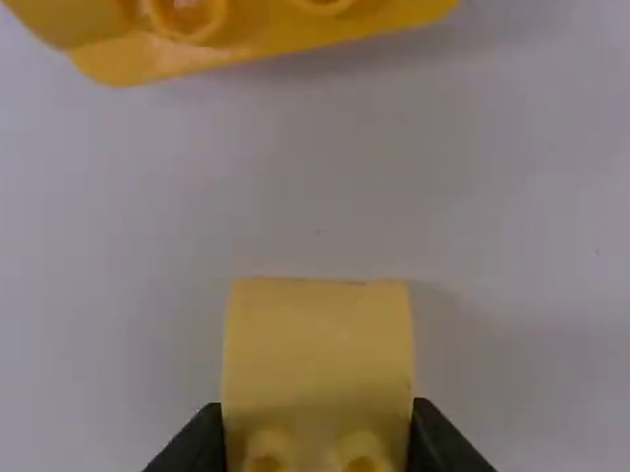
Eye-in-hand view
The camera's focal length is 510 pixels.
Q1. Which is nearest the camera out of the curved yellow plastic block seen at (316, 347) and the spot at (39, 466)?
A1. The curved yellow plastic block seen at (316, 347).

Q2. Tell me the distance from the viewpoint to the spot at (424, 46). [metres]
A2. 0.080 metres.

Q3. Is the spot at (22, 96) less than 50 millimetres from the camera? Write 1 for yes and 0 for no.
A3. 0

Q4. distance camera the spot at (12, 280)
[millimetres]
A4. 98 millimetres.

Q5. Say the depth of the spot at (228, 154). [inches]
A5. 3.5 inches.

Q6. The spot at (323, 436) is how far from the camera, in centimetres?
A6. 8.3 centimetres.

